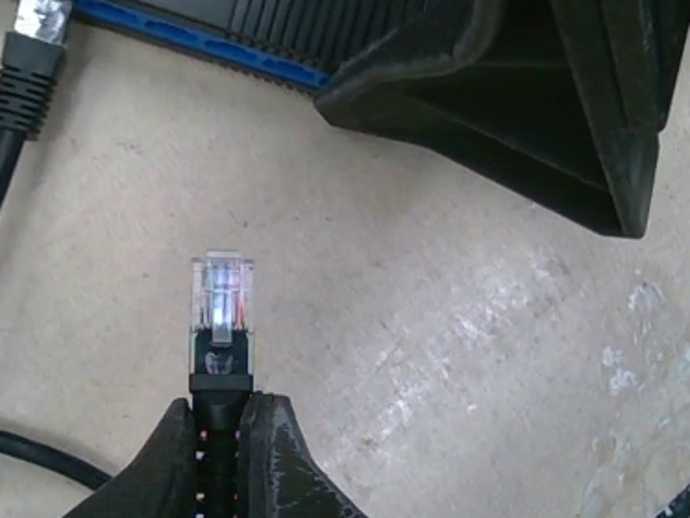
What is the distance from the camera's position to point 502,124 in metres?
0.152

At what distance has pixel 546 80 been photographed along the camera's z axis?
14.3 centimetres

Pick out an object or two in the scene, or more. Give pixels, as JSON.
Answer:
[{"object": "black cable plug", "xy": [32, 43]}]

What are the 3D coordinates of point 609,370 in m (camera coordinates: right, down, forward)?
(0.076, 0.033, 0.236)

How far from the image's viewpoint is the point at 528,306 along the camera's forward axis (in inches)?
9.02

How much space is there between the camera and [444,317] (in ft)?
0.727

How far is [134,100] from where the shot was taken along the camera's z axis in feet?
0.653

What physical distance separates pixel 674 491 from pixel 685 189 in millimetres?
89

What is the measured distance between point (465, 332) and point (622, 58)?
13.6 cm

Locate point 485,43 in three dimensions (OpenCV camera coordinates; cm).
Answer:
(1.9, -2.9, 11.1)

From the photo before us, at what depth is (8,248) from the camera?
0.189 m

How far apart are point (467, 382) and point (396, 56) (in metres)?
0.105

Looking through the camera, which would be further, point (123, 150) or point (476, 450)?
point (476, 450)

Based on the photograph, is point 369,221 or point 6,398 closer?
point 6,398

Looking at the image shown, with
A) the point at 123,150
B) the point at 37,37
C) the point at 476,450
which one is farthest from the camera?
the point at 476,450

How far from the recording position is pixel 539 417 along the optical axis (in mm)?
229

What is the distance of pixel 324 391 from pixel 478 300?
0.050 metres

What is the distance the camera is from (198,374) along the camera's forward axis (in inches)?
5.40
